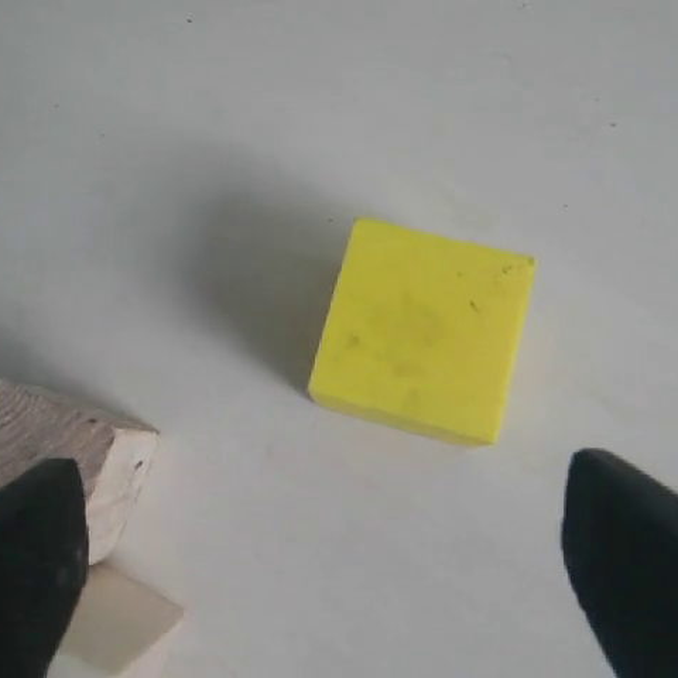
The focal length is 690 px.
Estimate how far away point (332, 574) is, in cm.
26.3
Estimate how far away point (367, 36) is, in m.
0.314
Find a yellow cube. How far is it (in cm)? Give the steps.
Position in the image: (424, 324)
Endpoints: (329, 311), (515, 355)
Size in the image = √((515 − 329)² + (355 − 311)²) = 191 px
Actual size ≈ 5.9 cm
Depth = focal length × actual size ÷ size in the image = 690 × 5.9 ÷ 191 = 21.3 cm
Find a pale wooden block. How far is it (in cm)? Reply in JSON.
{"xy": [23, 424], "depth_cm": 23.4}
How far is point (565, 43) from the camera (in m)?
0.306
